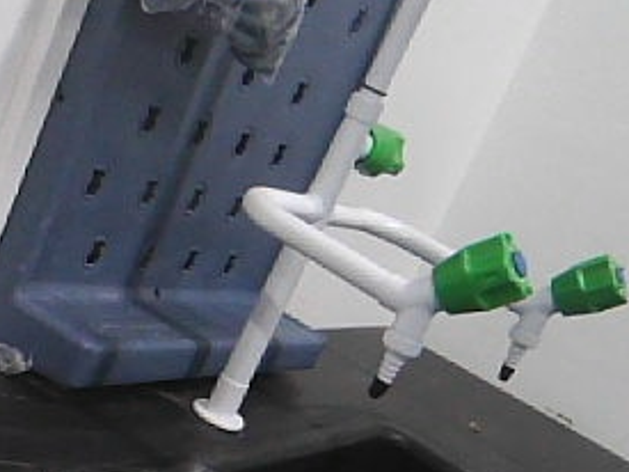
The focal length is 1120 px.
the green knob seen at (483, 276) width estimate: 0.054 m
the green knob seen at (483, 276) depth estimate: 0.651 m
